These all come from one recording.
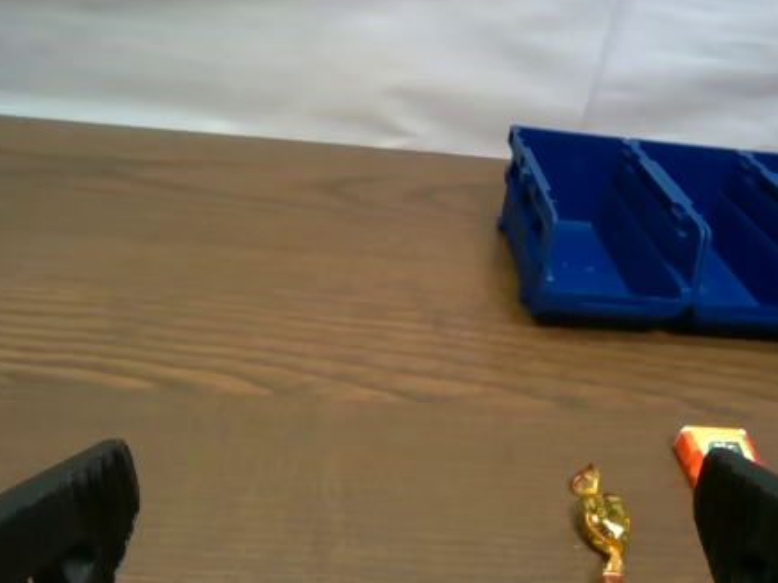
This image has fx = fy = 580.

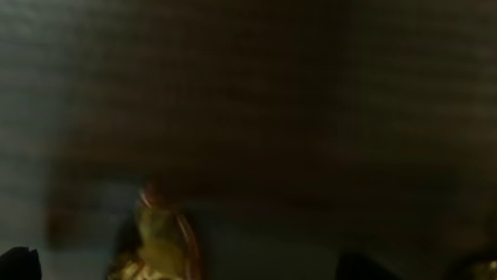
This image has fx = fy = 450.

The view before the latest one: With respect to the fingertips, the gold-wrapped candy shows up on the right side of the frame.
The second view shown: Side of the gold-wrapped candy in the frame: left.
